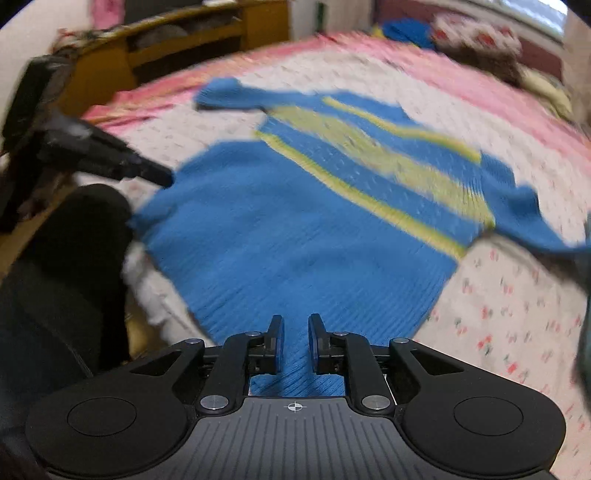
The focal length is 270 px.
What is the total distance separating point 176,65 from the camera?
3.380 ft

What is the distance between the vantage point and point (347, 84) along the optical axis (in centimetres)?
52.1

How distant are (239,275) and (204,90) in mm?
433

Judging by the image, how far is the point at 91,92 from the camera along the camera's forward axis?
30.73 inches

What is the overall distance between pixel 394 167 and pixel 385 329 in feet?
0.71

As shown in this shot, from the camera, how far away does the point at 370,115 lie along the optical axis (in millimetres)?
401

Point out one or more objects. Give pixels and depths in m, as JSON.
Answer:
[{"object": "wooden shelf", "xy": [177, 40], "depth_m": 0.904}, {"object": "sweater", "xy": [295, 229], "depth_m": 0.270}]

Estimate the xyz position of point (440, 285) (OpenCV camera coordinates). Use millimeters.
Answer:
(130, 27, 224)

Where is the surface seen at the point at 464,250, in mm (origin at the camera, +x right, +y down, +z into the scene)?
(173, -5, 247)

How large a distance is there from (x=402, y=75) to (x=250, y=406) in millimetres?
812

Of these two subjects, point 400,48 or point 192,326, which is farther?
point 400,48

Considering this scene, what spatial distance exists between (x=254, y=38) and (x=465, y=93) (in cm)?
120.9

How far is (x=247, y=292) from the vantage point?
231mm

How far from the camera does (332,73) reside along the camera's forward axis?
552mm

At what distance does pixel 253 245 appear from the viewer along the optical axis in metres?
0.26

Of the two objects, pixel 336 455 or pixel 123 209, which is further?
pixel 123 209

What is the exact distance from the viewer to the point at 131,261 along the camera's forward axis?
0.27m

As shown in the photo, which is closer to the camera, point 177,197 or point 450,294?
point 450,294
